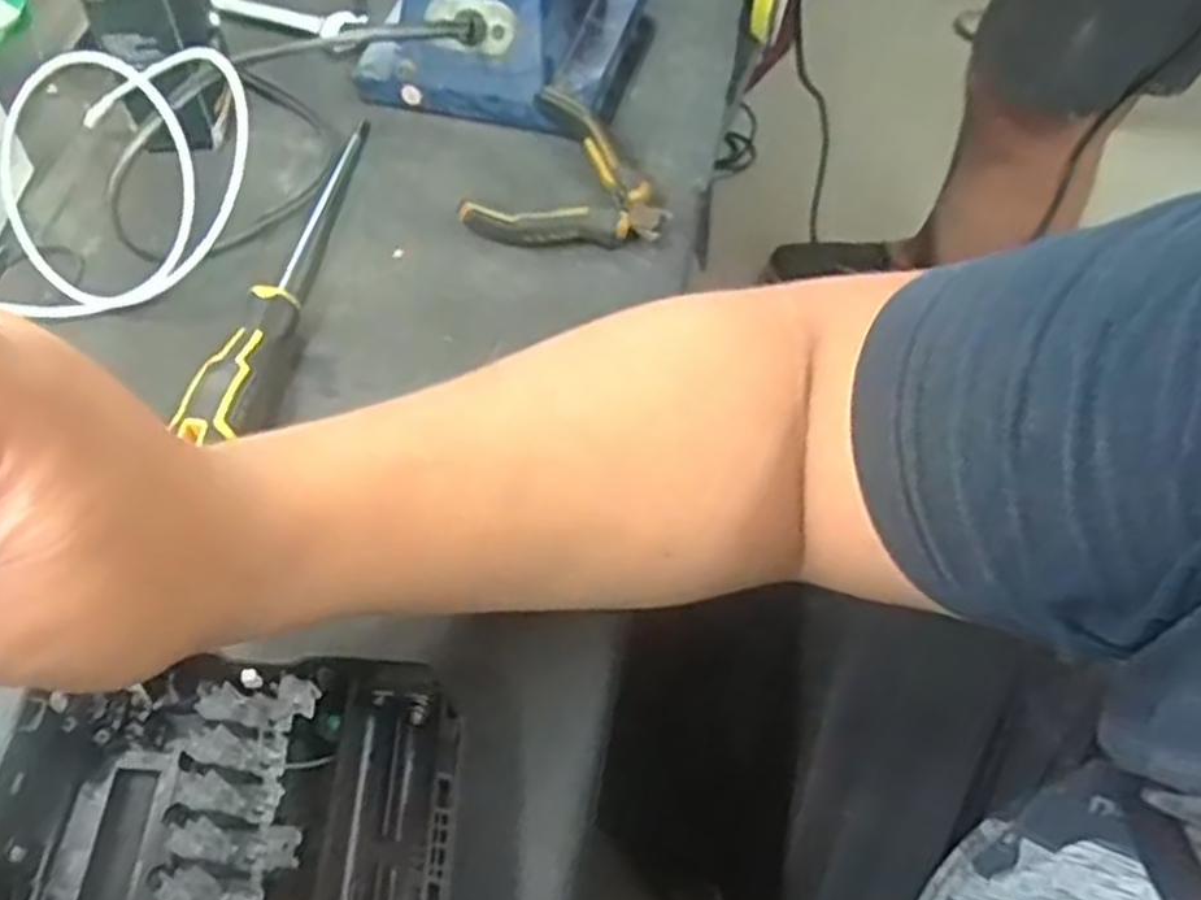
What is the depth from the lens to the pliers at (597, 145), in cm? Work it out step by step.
Edge pixels: (458, 210), (668, 218)
True span across the line of sight ≈ 10.6 cm
Apparent span = sqrt((668 - 458)^2 + (218 - 210)^2) = 210 px
Focal length ≈ 950 px
Depth = focal length * true span / apparent span = 950 * 10.6 / 210 = 48.0 cm
